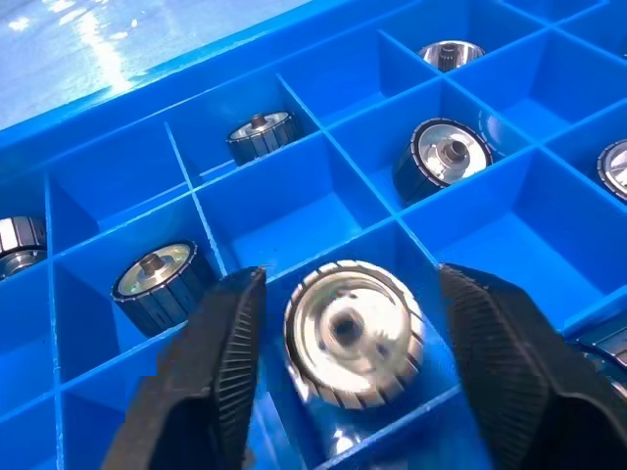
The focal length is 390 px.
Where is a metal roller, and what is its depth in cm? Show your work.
Pixel: (354, 328)
Endpoints: (284, 334), (423, 334)
Size in the image = 423 - 284 = 139 px
Real size: about 3.9 cm
Distance = focal length * real size / size in the image = 390 * 3.9 / 139 = 10.9 cm
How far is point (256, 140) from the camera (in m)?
0.17
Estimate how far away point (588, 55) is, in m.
0.15
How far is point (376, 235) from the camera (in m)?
0.13
